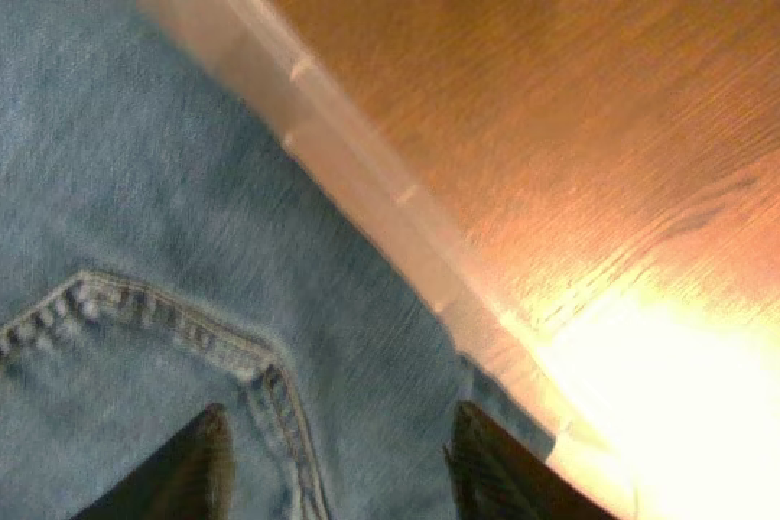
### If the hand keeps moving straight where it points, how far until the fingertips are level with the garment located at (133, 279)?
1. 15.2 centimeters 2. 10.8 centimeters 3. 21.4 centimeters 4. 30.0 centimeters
1

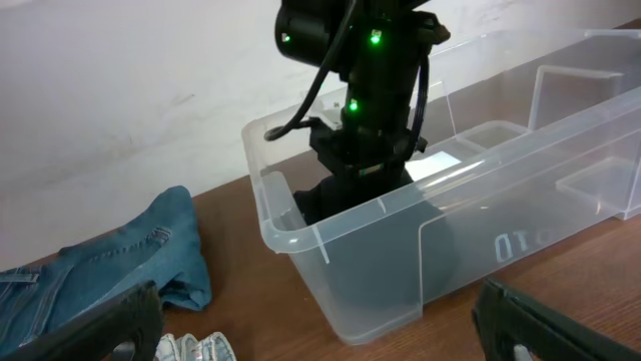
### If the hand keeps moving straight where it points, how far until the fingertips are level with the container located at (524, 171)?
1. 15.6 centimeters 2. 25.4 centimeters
1

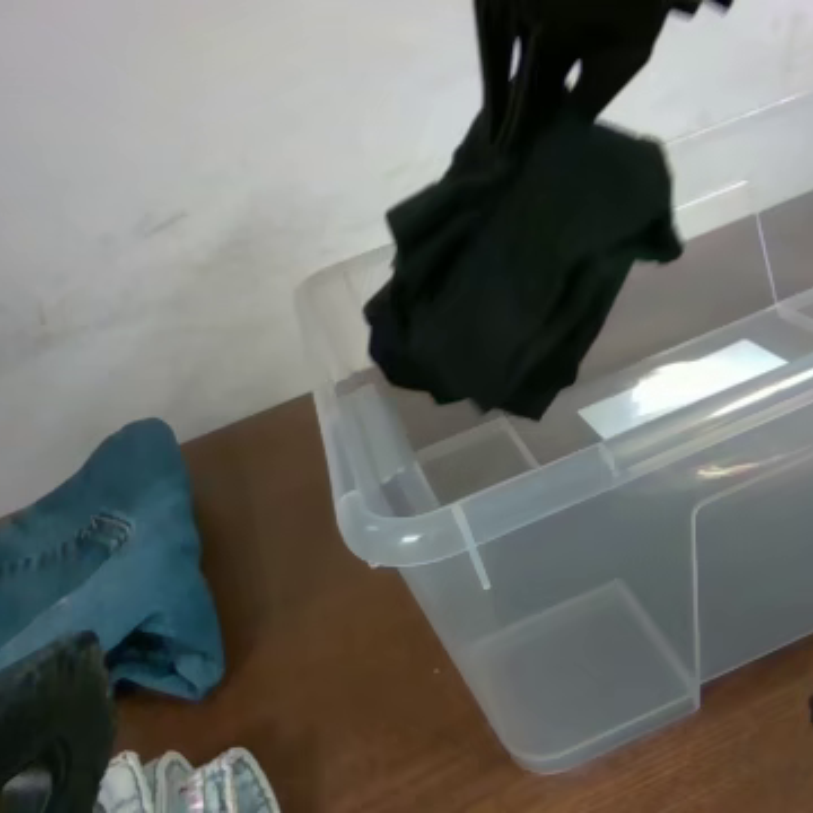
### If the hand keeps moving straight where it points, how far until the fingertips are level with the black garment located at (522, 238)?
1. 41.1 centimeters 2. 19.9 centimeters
2

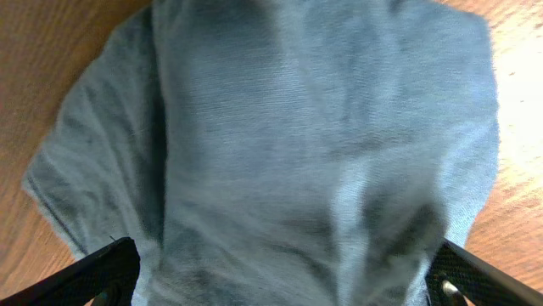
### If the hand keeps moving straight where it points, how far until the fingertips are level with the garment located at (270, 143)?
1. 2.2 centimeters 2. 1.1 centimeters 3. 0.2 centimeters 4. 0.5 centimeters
1

